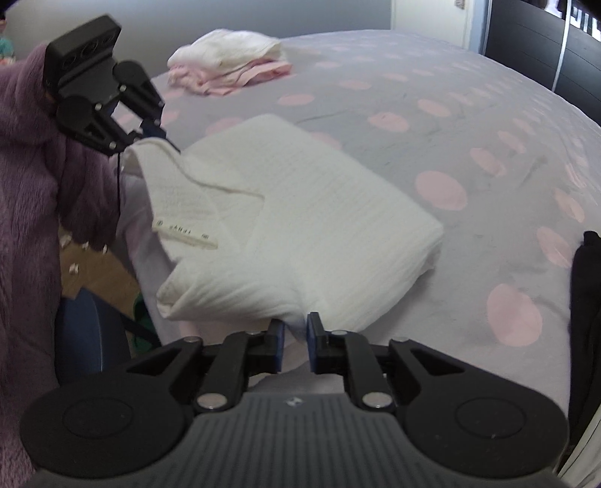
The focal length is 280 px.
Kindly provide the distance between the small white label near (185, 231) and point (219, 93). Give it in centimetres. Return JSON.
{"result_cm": 49.2}
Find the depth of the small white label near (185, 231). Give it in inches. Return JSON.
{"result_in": 7.8}
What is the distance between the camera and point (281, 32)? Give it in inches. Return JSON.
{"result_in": 64.2}
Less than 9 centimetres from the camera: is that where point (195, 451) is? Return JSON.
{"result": true}
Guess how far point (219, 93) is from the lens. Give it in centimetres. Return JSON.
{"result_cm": 53.9}
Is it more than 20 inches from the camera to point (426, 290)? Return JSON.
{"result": false}
